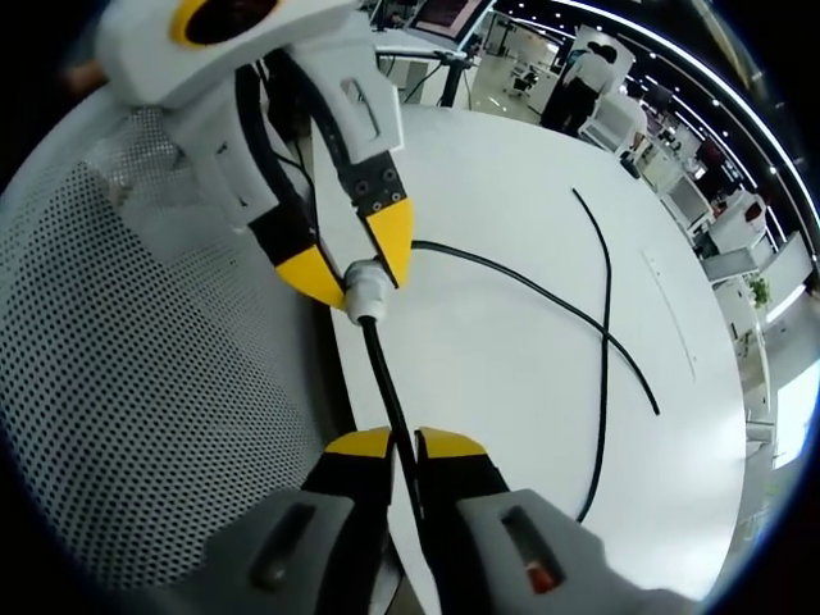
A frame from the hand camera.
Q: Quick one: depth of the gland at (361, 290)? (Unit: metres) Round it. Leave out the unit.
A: 0.12
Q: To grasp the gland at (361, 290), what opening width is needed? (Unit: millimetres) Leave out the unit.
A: 21
